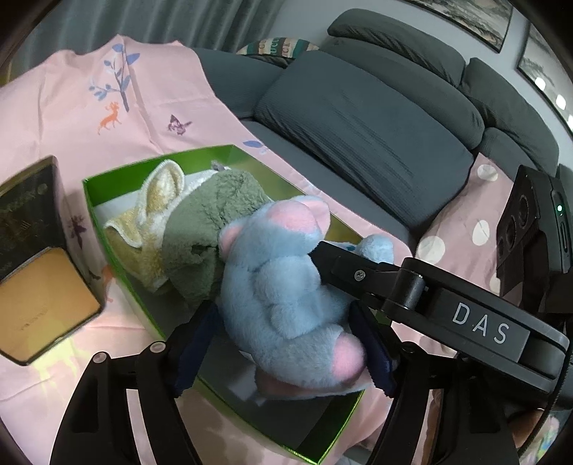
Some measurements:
Which one is farther, camera-wise: the spot at pixel [153, 76] or the blue elephant plush at [279, 279]?
the spot at pixel [153, 76]

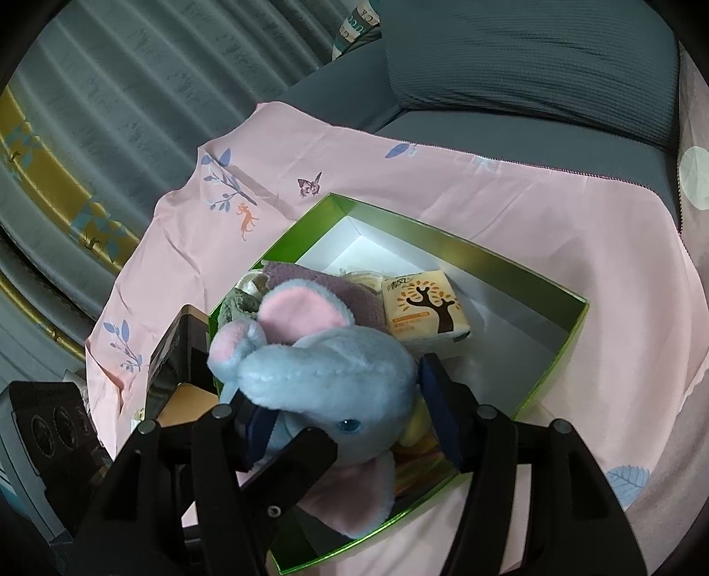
Which one is farther, camera-wise: the spot at pixel [351, 206] or the green box at [572, 337]?
the spot at pixel [351, 206]

